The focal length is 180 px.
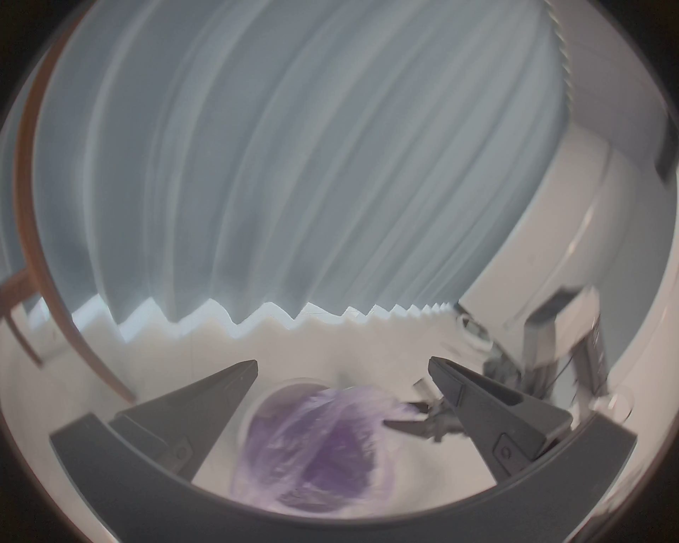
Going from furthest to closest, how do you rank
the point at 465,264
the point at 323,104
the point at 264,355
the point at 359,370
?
1. the point at 465,264
2. the point at 359,370
3. the point at 264,355
4. the point at 323,104

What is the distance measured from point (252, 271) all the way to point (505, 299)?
6.686 ft

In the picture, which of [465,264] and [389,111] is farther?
[465,264]

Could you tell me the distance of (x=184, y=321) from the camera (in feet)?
1.489

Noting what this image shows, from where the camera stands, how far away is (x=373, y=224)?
59.3cm

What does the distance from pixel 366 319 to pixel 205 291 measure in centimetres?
71.7

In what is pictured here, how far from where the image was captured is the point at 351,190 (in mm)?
443

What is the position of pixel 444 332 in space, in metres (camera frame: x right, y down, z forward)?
(0.761, 0.439, 1.188)

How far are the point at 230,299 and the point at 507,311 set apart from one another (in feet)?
6.966

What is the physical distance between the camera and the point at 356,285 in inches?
28.68

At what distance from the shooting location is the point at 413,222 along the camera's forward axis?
63.0cm

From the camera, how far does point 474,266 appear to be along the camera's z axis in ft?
4.059

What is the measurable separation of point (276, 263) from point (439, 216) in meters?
0.634

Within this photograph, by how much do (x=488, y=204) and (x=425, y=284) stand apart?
0.575 m

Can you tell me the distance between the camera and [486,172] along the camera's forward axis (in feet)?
1.992

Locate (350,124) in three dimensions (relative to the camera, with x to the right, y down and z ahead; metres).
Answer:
(0.027, -0.343, 0.359)

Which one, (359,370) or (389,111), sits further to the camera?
(359,370)

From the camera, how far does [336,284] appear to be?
0.718m

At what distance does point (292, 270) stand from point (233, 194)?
0.292 m

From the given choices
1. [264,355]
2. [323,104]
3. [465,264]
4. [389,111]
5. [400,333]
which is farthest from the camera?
[465,264]

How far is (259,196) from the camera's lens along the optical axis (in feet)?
1.128

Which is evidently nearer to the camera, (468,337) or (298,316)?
(298,316)

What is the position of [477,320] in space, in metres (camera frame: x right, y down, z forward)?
(1.385, 0.482, 1.540)
